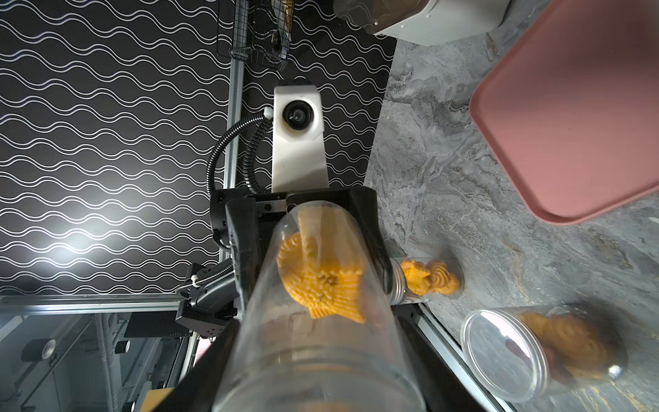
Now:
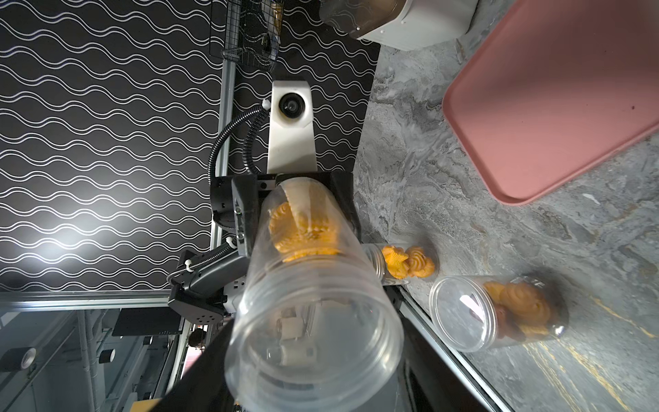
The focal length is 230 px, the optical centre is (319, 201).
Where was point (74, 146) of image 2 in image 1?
[83, 151]
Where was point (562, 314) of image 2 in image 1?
[619, 355]
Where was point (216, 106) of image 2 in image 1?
[224, 107]
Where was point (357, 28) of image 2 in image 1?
[375, 22]
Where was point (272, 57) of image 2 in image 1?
[282, 55]
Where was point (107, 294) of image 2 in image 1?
[118, 297]
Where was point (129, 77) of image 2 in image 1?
[136, 79]
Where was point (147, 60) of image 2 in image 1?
[154, 61]
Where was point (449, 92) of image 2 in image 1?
[478, 93]
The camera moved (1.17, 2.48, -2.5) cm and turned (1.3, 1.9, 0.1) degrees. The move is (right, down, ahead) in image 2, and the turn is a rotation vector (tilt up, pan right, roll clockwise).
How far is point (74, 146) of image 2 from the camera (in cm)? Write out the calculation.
Same point in image 1: (83, 151)
Lens distortion: small
Corrected for the turn = (83, 151) rotated by (-1.3, -1.9, -0.1) degrees = (68, 155)
Shift in y = 155 - 146 = 9 px, too small to triangulate
Estimated depth ~ 55.0 cm
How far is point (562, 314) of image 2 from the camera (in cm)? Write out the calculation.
Same point in image 1: (619, 355)
Lens distortion: small, but non-square pixels can throw off triangulation
Estimated depth ~ 24.1 cm
